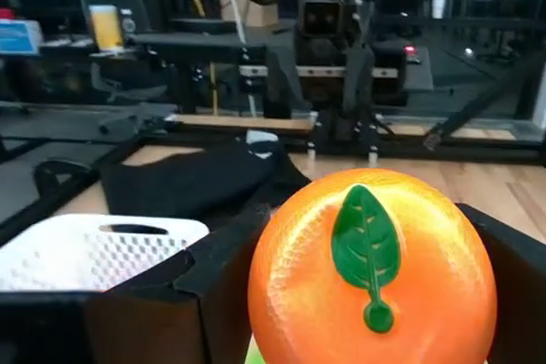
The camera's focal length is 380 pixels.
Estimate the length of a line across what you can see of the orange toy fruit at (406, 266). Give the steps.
Actual size ≈ 4.8 cm
Edge pixels: (252, 266), (490, 266)
Size in pixels = 490 - 252 = 238 px
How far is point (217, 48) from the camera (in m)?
0.97
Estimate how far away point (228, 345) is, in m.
0.07
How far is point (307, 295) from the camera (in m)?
0.07
